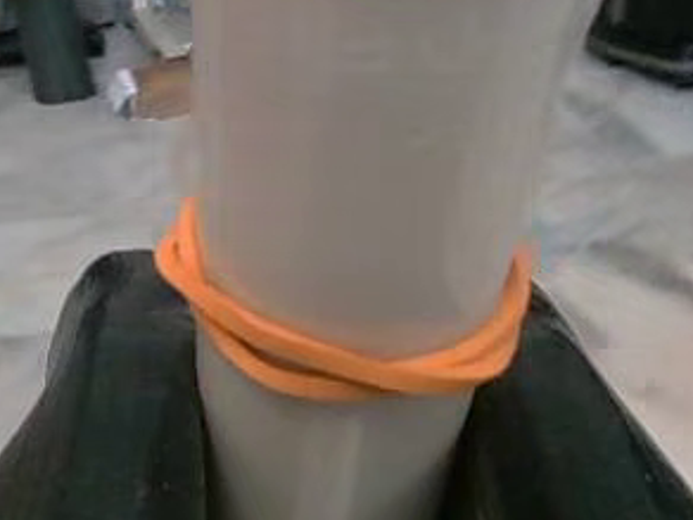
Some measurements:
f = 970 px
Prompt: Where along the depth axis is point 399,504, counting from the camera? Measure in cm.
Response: Approx. 7.5cm

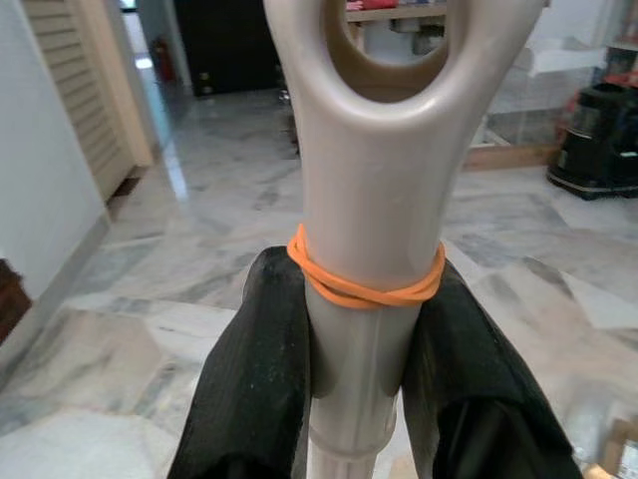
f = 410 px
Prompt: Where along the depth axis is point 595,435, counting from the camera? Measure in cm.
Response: Approx. 77.9cm

